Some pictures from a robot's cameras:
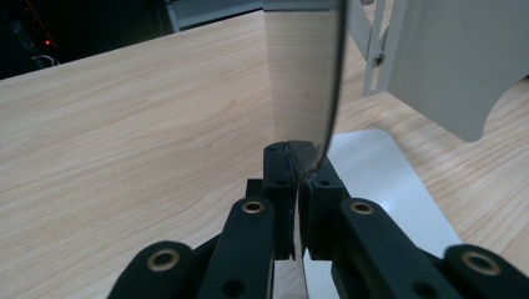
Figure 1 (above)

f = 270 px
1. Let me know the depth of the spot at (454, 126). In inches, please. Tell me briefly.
Approximately 7.3 inches.
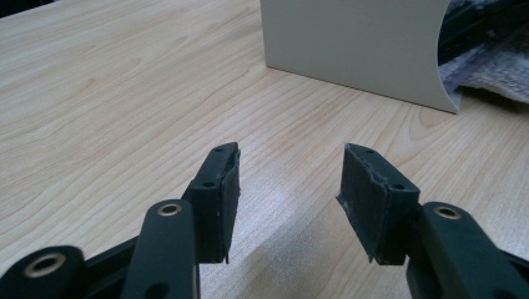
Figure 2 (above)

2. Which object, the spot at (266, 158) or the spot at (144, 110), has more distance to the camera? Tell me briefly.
The spot at (144, 110) is further.
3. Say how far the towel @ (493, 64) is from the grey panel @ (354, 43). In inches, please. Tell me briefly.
My estimate is 3.2 inches.
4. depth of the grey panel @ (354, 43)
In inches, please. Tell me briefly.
About 6.6 inches from the camera.
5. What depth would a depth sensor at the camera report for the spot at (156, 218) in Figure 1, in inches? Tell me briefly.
I'd say 6.7 inches.
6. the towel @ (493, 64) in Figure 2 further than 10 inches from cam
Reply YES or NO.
NO.
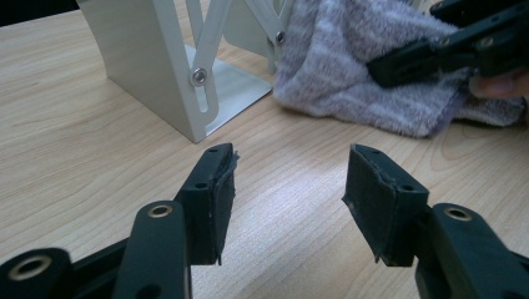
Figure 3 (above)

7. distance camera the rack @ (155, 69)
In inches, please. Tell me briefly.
Its depth is about 6.7 inches.
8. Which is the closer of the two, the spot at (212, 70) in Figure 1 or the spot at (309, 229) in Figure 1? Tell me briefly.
The spot at (309, 229) in Figure 1.
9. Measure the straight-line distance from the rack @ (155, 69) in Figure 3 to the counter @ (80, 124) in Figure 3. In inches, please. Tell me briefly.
It comes to 3.4 inches.
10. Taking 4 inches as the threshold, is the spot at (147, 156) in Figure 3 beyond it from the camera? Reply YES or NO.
YES.
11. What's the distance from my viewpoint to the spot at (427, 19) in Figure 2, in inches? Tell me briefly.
5.5 inches or so.
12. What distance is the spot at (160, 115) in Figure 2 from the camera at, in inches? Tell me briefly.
About 7.4 inches from the camera.
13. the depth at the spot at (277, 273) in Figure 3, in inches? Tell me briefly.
5.0 inches, roughly.
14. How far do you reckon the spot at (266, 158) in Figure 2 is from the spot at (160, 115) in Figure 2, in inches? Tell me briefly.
It comes to 3.3 inches.
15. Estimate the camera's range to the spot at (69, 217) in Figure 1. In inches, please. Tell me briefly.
Somewhere near 7.0 inches.
